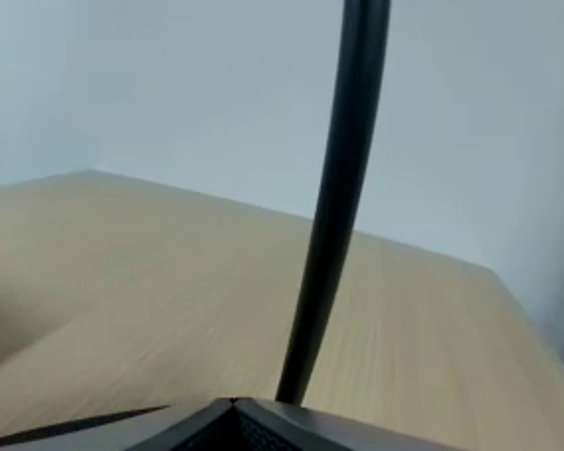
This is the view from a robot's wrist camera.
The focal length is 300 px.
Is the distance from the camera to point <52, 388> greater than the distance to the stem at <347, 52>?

yes

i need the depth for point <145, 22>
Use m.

~0.608m

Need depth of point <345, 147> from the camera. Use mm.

~72mm

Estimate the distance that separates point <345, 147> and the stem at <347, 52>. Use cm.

~2.6cm

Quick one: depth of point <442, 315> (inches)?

~13.1in

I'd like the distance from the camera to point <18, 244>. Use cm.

~28.8cm

